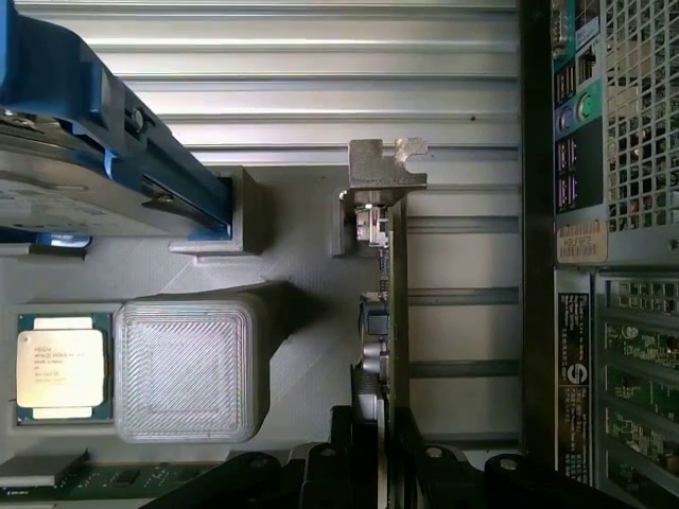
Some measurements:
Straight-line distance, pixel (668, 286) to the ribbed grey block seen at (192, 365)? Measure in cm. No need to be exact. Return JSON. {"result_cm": 17}
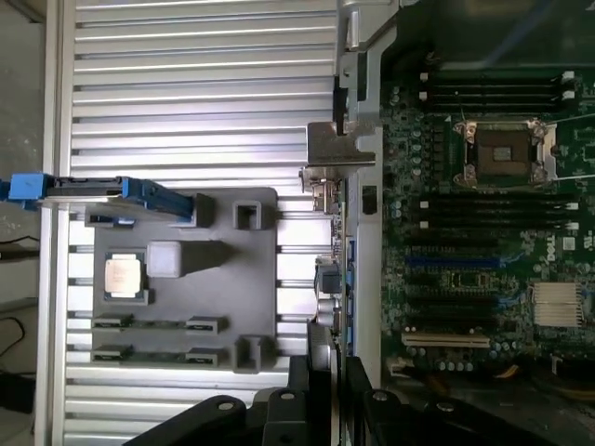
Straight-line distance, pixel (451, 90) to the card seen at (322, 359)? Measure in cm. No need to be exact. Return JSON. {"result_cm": 36}
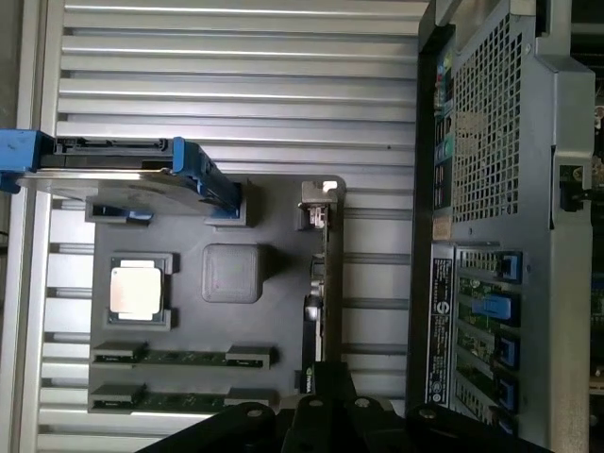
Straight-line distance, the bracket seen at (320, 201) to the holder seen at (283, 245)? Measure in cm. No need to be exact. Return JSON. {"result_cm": 12}
